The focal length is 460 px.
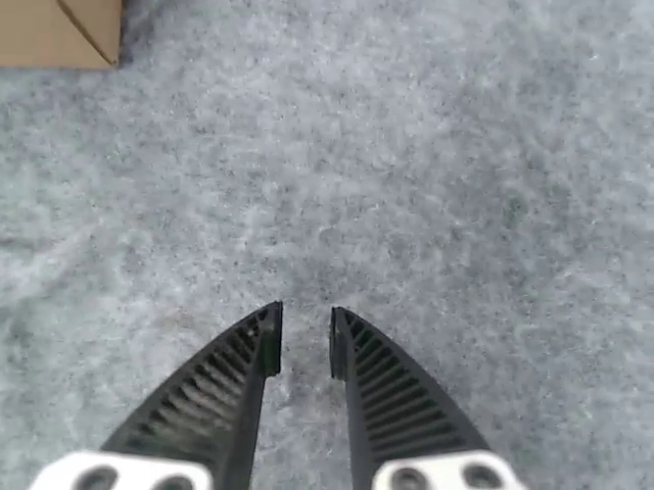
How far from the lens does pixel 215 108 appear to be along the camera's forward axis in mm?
172

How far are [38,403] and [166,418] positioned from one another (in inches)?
3.45

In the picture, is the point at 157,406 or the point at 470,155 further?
the point at 470,155

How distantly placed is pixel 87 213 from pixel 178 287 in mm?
41

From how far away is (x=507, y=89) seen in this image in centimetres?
18.1

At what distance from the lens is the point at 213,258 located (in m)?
0.162

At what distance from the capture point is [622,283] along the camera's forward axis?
0.562ft

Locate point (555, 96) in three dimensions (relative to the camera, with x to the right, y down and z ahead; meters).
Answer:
(0.086, -0.059, 0.182)

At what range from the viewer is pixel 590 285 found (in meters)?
0.170

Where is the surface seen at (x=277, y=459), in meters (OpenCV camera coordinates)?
(-0.019, 0.070, 0.151)

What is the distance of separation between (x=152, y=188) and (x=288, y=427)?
0.096 metres

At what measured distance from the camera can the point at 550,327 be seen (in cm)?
16.6

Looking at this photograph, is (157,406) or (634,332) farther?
(634,332)

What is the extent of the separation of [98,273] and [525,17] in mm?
190

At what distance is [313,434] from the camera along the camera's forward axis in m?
0.153

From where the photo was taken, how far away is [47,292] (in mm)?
156
